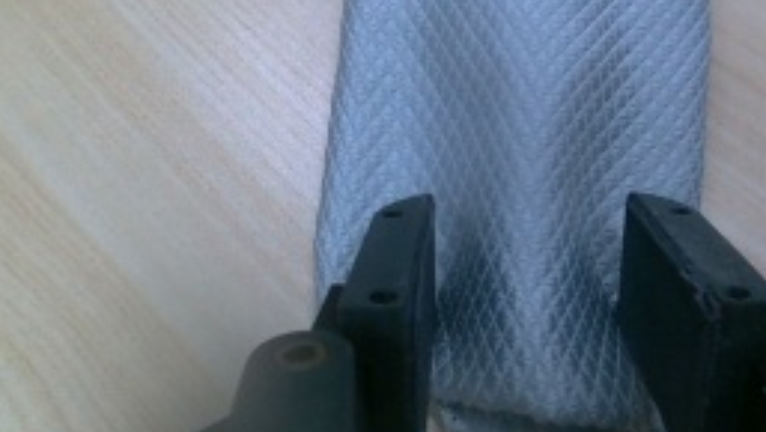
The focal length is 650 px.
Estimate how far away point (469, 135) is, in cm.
10.8
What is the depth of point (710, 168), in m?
0.125
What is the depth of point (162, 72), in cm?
13.2
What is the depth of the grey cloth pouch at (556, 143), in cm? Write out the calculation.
True size ≈ 6.7 cm
Endpoints: (332, 116), (702, 162)
Size in the image = sqrt((702 - 332)^2 + (162 - 116)^2) = 373 px
Depth = focal length * true size / size in the image = 650 * 6.7 / 373 = 11.7 cm
